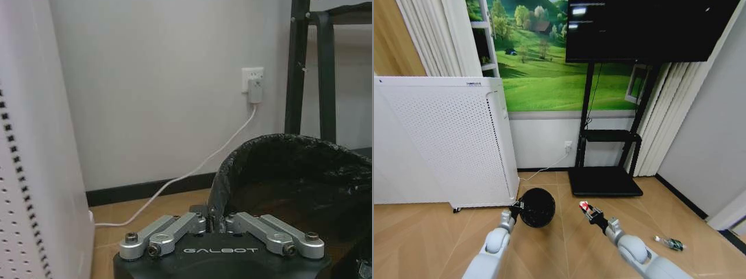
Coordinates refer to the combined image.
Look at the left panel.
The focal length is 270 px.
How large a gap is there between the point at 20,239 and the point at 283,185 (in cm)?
35.6

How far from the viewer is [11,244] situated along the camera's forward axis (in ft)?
1.222

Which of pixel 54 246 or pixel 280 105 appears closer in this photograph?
pixel 54 246

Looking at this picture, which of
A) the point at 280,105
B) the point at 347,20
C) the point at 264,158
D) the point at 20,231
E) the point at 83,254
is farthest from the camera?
the point at 280,105

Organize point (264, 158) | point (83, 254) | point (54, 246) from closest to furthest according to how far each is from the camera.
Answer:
point (264, 158)
point (54, 246)
point (83, 254)

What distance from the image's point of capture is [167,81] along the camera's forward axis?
902 mm

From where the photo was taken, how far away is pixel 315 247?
0.404ft

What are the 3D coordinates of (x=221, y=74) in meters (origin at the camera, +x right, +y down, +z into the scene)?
(0.122, -0.224, 0.934)

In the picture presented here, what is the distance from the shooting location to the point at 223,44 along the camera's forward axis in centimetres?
90.7

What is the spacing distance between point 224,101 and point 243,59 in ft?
0.511

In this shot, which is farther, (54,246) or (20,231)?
(54,246)

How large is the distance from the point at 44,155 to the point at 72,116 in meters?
0.516

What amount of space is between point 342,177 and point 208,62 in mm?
717

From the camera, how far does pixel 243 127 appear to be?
1003 mm

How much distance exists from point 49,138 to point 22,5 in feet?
0.600

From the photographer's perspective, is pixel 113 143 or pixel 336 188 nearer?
pixel 336 188

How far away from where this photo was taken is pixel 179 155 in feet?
3.222

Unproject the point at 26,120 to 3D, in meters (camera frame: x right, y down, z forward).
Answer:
(-0.206, -0.024, 0.356)

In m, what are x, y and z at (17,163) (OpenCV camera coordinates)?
(-0.217, 0.032, 0.354)

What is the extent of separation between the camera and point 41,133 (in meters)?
0.379

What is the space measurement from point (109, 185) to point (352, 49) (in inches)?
41.33

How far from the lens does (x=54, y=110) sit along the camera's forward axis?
0.473 m

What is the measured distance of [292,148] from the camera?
0.265 meters
